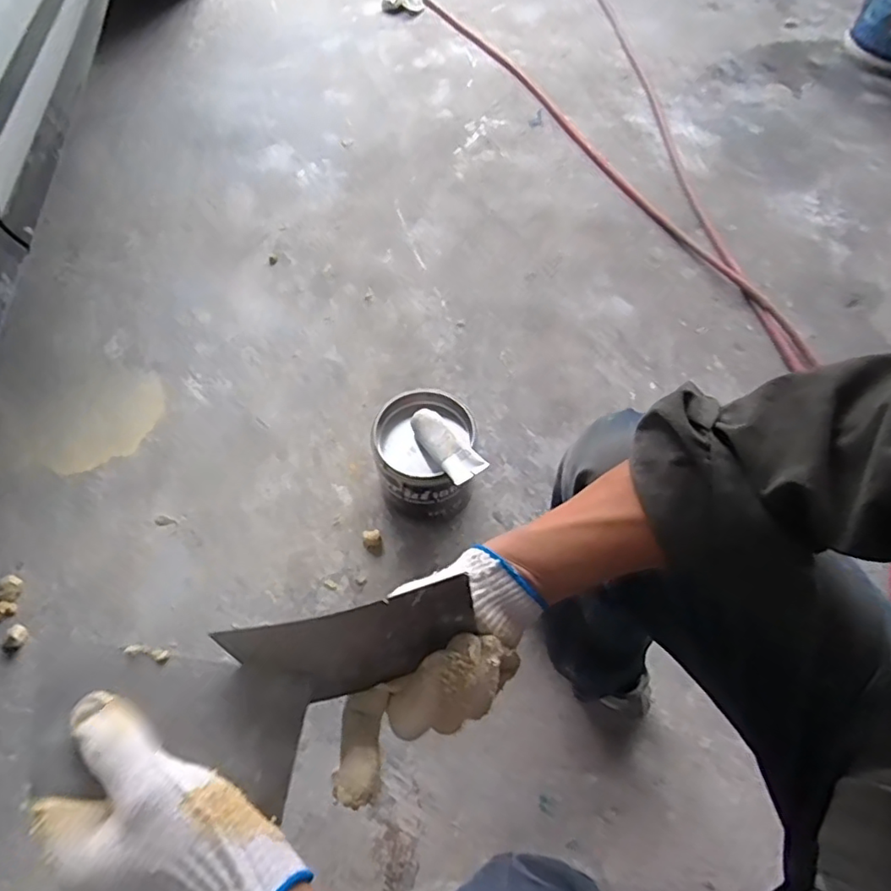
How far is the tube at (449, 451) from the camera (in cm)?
81.3
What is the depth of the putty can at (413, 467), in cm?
89.3
